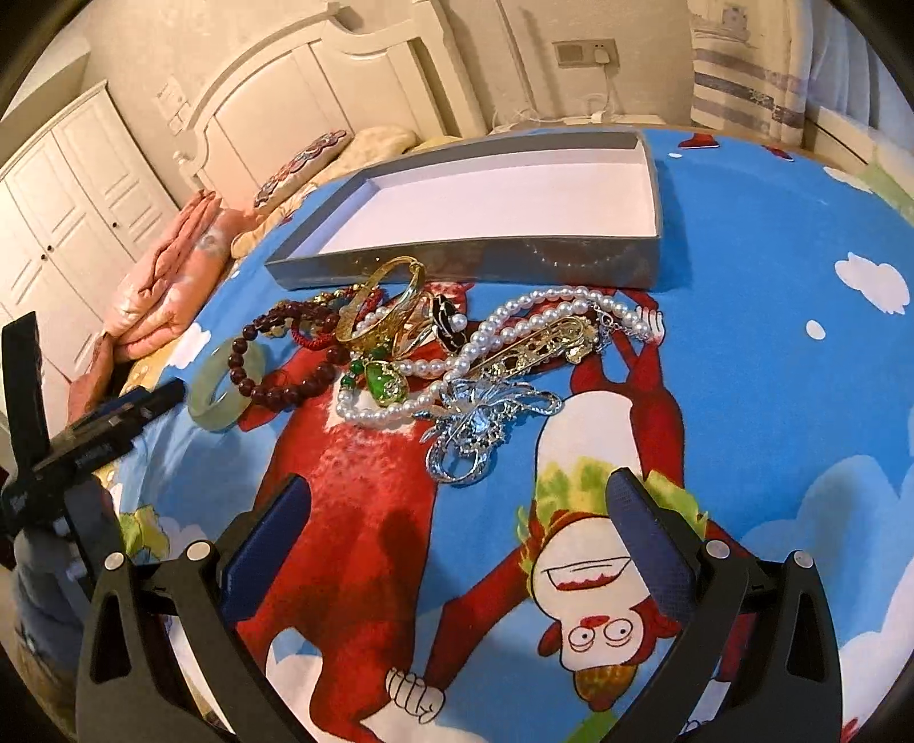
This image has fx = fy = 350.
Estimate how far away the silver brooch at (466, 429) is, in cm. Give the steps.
Real size ≈ 5.1 cm
Endpoints: (427, 464), (523, 382)
Size in pixels = √((523 - 427)² + (464 - 382)²) = 126 px
Distance = focal length × real size / size in pixels = 350 × 5.1 / 126 = 14.2 cm
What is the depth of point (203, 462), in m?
0.190
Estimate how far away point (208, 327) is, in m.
0.306
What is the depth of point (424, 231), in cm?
25.1
